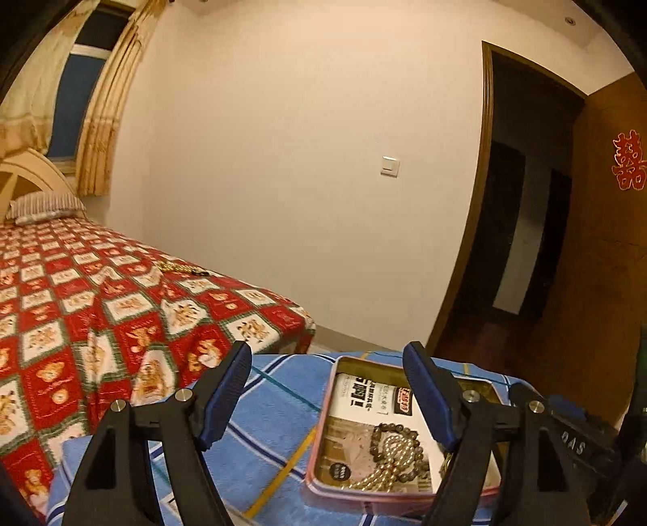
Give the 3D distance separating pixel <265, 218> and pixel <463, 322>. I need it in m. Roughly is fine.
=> It comes to 2.29 meters.
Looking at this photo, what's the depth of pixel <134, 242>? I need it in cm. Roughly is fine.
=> I'd say 72 centimeters.
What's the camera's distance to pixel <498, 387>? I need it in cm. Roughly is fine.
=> Looks like 28 centimeters.
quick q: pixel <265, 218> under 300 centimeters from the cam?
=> yes
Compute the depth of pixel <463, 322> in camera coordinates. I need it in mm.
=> Roughly 2418 millimeters.
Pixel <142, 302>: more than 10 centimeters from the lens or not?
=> yes
